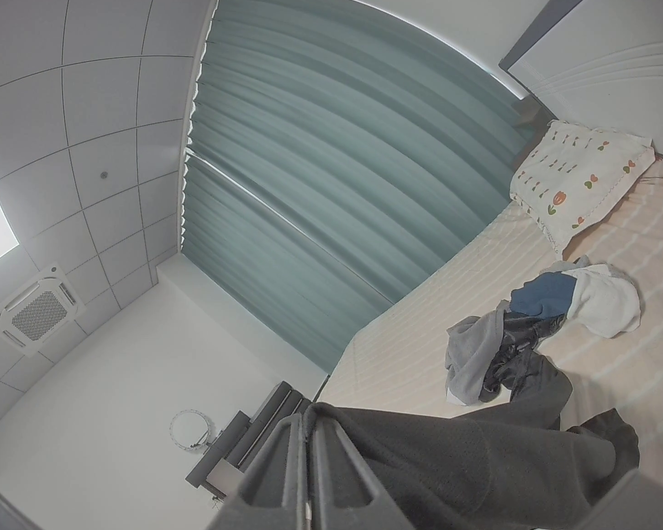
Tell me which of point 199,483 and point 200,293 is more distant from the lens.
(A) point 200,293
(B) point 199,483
A
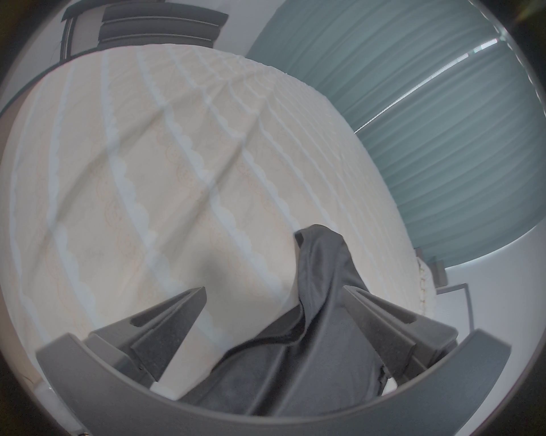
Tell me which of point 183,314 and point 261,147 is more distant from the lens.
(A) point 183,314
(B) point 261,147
B
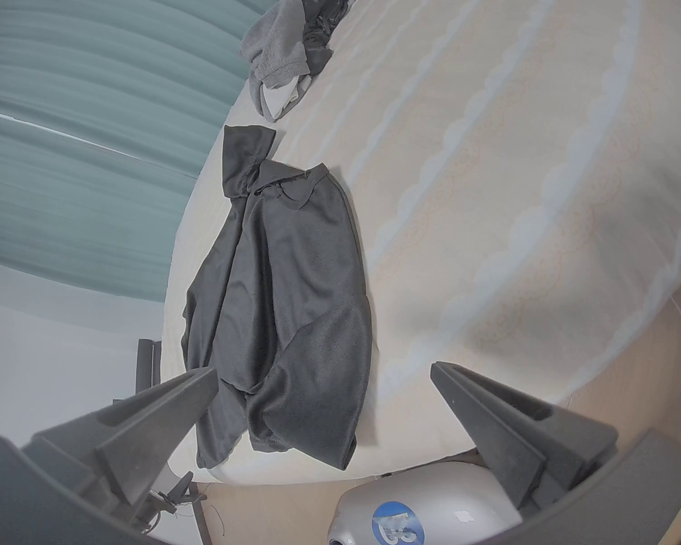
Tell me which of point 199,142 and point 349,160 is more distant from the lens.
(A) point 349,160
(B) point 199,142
B
